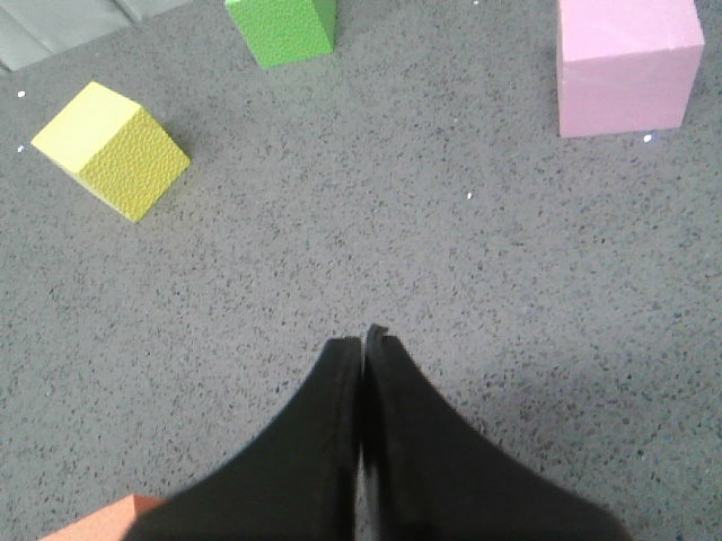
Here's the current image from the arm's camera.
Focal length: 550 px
<question>How far off is the spot at pixel (88, 88) from whoever took this picture?
(A) 62.9 centimetres
(B) 38.5 centimetres
(C) 102.9 centimetres</question>
<answer>B</answer>
<question>How far off is the spot at pixel (95, 307) from whoever took this picture?
(A) 21.7 centimetres
(B) 103.2 centimetres
(C) 36.5 centimetres
(D) 61.4 centimetres</question>
<answer>C</answer>
<question>How far off is the spot at pixel (524, 89) from whoever took this picture?
(A) 22.6 centimetres
(B) 14.5 centimetres
(C) 35.4 centimetres</question>
<answer>C</answer>
<question>How far off is the spot at pixel (646, 108) from whoever took this picture?
(A) 69.6 centimetres
(B) 19.6 centimetres
(C) 29.9 centimetres
(D) 45.6 centimetres</question>
<answer>C</answer>
<question>How far off is the spot at pixel (176, 431) from whoever took this picture?
(A) 54.8 centimetres
(B) 30.4 centimetres
(C) 9.3 centimetres
(D) 16.8 centimetres</question>
<answer>B</answer>
<question>How far off is the spot at pixel (249, 346) from whoever took this picture?
(A) 31.7 centimetres
(B) 57.8 centimetres</question>
<answer>A</answer>
<question>Estimate the camera's range to the spot at pixel (205, 510).
(A) 12.0 centimetres
(B) 5.8 centimetres</question>
<answer>B</answer>
<question>How much distance lies between the spot at pixel (88, 88) and the spot at pixel (646, 108), point to point?
(A) 20.9 centimetres
(B) 35.4 centimetres
(C) 59.9 centimetres</question>
<answer>B</answer>
